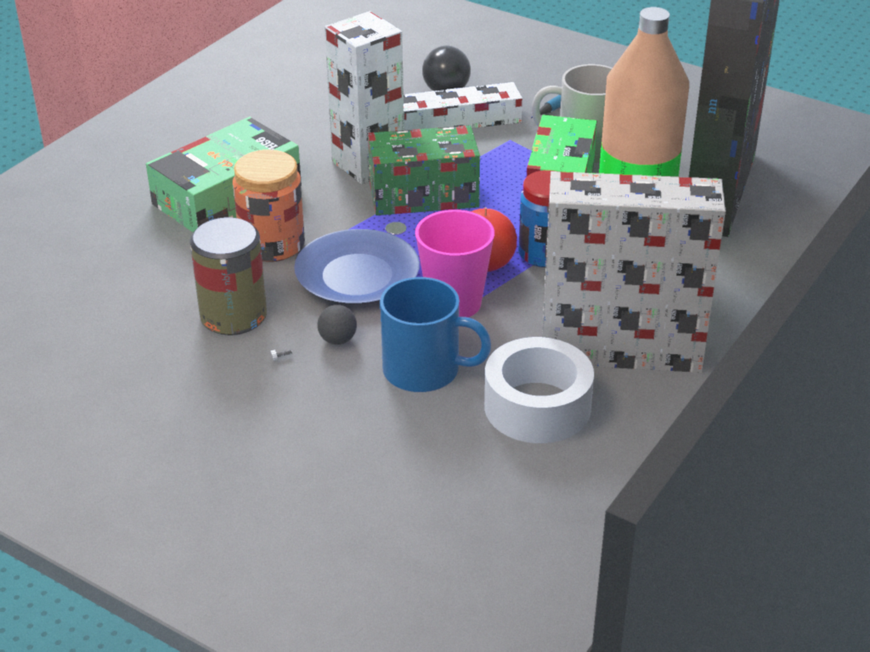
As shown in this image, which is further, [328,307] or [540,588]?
[328,307]

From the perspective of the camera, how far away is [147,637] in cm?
237.0

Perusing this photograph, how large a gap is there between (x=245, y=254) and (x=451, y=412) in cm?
27.3

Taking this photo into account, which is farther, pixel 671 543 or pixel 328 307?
pixel 328 307

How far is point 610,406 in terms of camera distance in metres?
1.486

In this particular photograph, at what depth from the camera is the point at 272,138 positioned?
178.5cm

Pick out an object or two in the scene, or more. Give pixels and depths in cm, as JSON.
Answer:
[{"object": "box", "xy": [632, 267], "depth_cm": 145.0}]

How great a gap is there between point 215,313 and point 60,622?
1.049 meters

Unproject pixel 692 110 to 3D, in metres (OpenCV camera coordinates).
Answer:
(0.347, -0.291, 1.953)

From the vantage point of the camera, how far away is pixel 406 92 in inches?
78.49

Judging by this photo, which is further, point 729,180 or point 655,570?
point 729,180

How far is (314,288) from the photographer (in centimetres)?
162.1

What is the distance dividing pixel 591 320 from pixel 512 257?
0.220 meters

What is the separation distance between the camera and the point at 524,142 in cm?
189.2

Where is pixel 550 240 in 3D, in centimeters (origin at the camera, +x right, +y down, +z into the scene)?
(11.5, -8.5, 143.8)

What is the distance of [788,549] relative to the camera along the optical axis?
131.1cm

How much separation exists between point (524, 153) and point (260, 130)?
341mm

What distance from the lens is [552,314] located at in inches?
58.88
